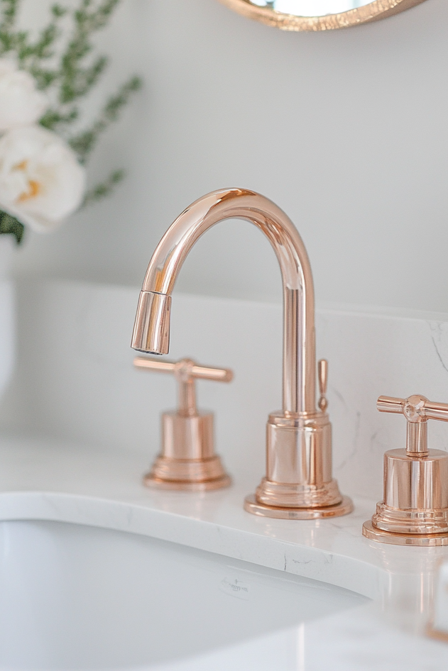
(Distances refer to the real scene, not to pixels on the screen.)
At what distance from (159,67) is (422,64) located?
315mm

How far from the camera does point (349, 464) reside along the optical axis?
2.97 feet

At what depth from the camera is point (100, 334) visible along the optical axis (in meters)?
1.09

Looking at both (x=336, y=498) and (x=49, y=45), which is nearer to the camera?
(x=336, y=498)

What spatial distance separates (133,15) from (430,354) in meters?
0.51

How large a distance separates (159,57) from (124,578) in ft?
1.74

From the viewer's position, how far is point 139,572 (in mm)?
881

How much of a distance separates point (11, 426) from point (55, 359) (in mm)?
118

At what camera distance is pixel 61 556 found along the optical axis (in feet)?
3.06

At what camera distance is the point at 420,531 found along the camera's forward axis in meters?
0.77

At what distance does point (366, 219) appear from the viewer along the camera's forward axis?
0.94 m

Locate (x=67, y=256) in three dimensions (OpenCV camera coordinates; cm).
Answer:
(-18, -9, 120)

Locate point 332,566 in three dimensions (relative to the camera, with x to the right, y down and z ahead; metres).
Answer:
(0.08, 0.16, 0.75)

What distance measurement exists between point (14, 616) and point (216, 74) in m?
0.55

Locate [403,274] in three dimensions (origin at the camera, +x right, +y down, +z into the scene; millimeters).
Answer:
(157, -53, 917)

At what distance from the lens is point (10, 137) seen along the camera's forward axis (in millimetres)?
987

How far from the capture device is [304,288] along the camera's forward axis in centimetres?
82

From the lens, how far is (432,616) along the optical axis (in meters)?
0.63

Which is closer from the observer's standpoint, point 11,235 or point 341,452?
point 341,452

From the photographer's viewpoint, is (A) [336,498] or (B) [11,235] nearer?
(A) [336,498]

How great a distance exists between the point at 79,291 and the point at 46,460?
18 cm
